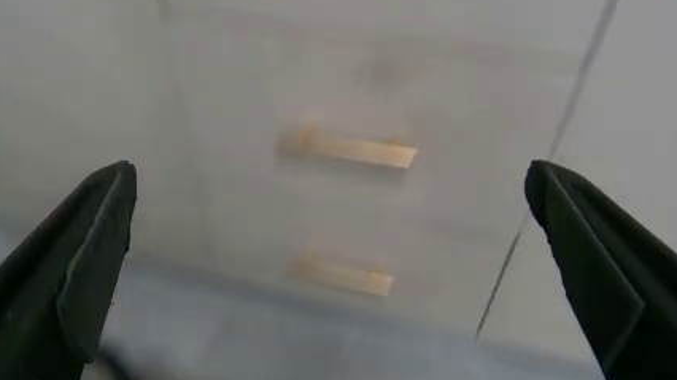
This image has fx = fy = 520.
Input: From this vantage point, how far off is the drawers at pixel (363,69)?
Output: 47.2 centimeters
Input: How far does the surface at (512,374) lie from the point of view of this shot?
Output: 74.4 centimeters
Input: I'd like to know the distance between the surface at (256,193) and the drawers at pixel (363,69).
Output: 23.0 centimeters
Input: What's the camera's distance to the surface at (256,193)?
Output: 63.0 centimeters
Input: distance from camera to the surface at (355,13)?
Output: 43.7 centimeters
